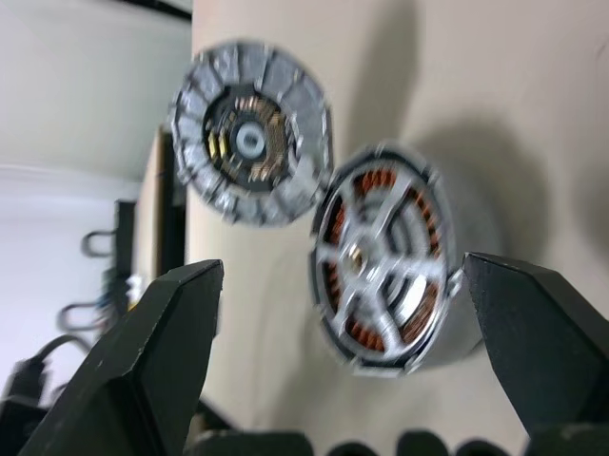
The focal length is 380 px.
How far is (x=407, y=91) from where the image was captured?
0.603ft

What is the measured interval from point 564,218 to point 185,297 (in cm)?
11.8

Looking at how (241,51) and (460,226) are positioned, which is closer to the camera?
(460,226)

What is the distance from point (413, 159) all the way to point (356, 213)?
3.7 centimetres

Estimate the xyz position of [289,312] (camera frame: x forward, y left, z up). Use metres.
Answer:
(0.295, 0.008, -0.064)

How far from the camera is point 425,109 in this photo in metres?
0.173

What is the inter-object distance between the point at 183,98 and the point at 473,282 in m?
0.158

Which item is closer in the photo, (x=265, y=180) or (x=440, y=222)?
(x=440, y=222)

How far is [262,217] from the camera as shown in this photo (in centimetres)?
20.6

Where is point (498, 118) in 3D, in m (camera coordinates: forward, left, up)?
(0.140, -0.075, 0.043)

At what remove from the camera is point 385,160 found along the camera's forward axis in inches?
5.91

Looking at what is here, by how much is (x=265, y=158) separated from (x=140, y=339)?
141 mm

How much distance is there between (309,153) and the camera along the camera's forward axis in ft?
0.585

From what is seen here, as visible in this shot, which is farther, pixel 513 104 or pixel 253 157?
pixel 253 157

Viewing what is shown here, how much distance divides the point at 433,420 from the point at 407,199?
10.0 cm

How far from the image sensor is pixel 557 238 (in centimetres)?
12.1

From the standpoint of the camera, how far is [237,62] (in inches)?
6.61

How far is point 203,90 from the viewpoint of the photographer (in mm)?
181

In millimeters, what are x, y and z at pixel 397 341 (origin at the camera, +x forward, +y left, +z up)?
(140, -36, -41)

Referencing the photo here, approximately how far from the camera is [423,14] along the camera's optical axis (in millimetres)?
177

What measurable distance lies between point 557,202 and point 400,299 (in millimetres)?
62
